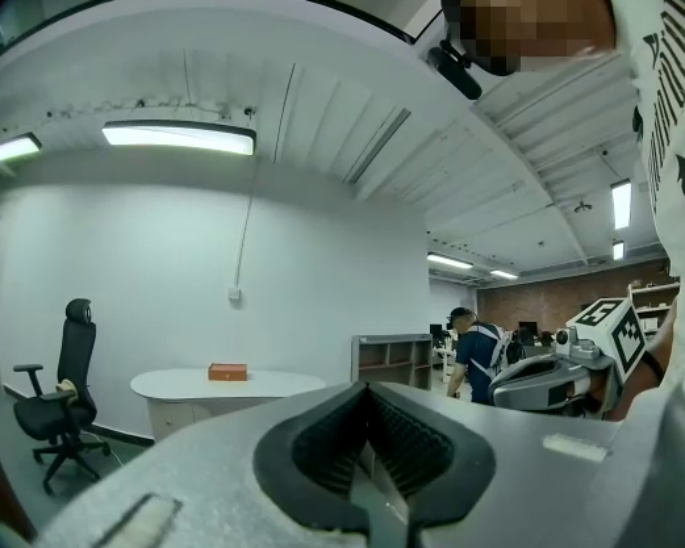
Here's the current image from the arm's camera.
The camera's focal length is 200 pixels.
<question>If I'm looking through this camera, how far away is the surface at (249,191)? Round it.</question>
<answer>1.6 meters.</answer>
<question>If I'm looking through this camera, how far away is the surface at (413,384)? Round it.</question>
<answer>1.8 meters.</answer>
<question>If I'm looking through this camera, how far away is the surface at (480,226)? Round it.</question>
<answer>2.6 meters.</answer>
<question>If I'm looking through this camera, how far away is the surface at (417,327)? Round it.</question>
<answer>2.0 meters.</answer>
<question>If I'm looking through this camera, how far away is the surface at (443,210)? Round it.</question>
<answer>2.4 meters.</answer>
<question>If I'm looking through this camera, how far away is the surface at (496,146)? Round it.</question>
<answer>1.1 meters.</answer>
